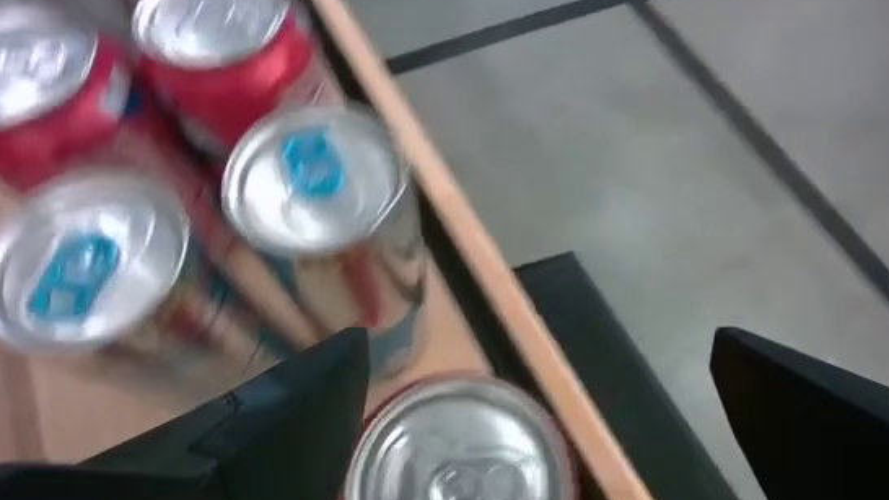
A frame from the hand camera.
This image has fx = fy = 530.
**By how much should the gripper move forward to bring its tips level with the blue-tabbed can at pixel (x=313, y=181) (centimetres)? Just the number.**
5.3

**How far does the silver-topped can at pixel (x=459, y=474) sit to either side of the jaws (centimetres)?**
2.1 to the left

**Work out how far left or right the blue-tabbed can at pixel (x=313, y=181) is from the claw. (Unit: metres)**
0.065 to the left

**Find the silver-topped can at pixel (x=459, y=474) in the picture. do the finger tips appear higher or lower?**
higher

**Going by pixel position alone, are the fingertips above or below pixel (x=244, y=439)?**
above

